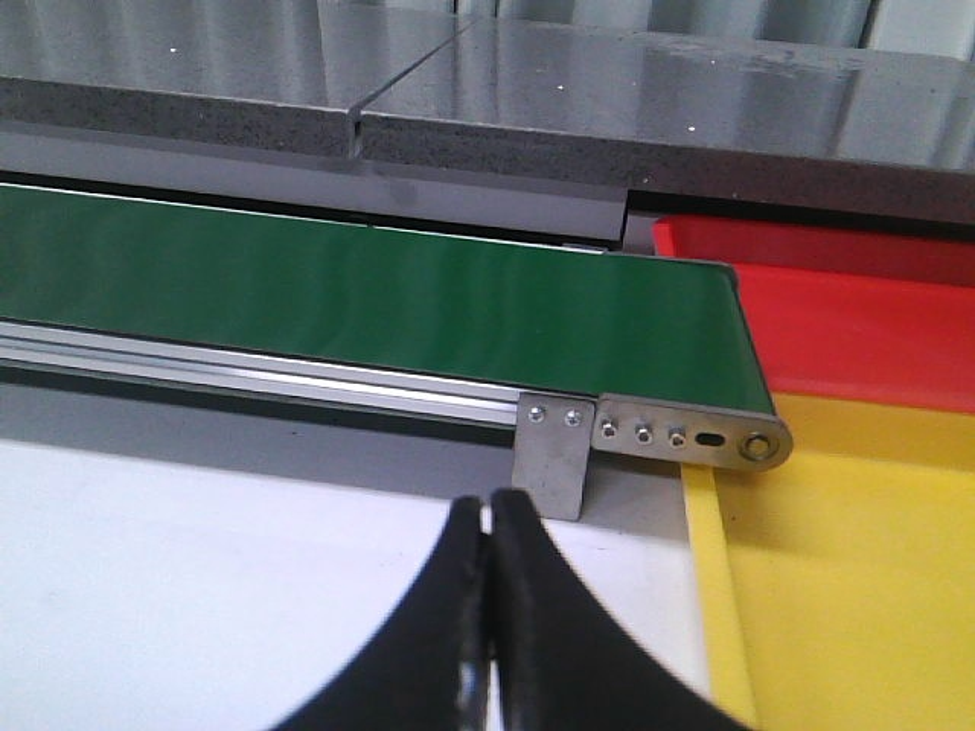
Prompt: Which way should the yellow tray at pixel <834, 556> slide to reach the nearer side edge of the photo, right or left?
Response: right

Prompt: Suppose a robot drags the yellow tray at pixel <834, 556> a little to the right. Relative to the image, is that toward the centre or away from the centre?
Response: away from the centre

